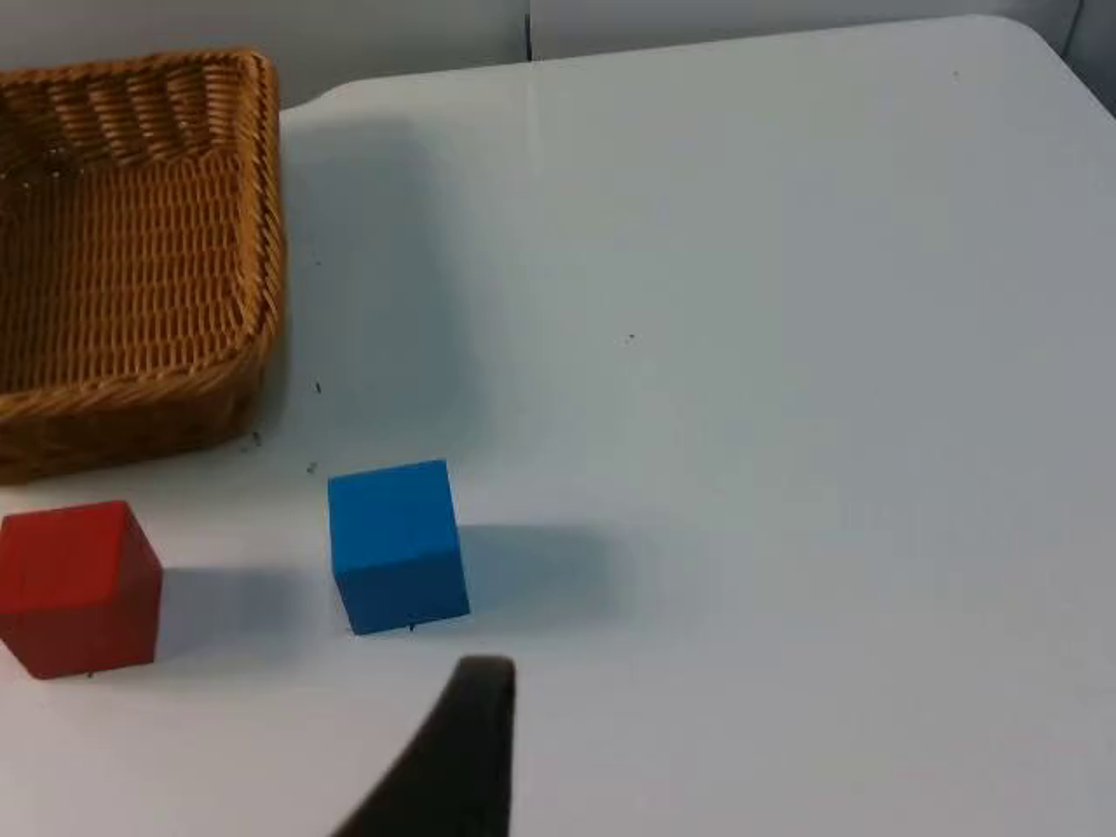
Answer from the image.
i need the depth for the small blue cube
Report lengths in inches.
16.6 inches
Please work out how wide the small blue cube is. Report lengths in inches.
2.0 inches
